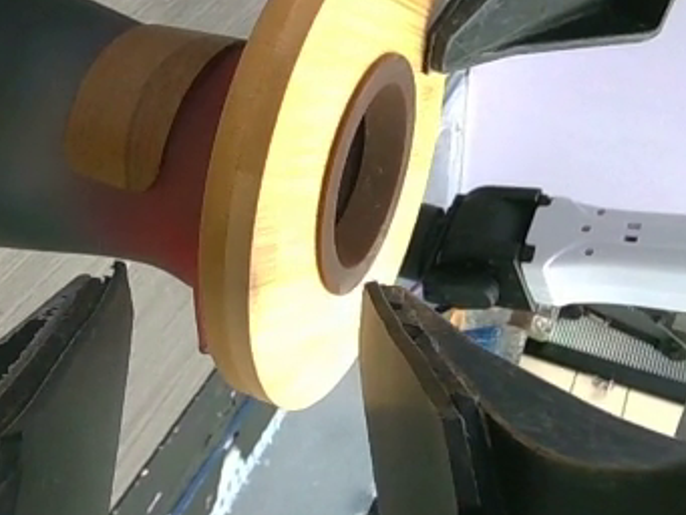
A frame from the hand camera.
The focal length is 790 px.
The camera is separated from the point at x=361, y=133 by 20 cm.
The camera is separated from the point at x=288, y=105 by 14 cm.
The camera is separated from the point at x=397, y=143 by 21 cm.
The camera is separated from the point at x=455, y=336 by 11 cm.
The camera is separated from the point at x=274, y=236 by 15 cm.
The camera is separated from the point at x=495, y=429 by 8 cm.
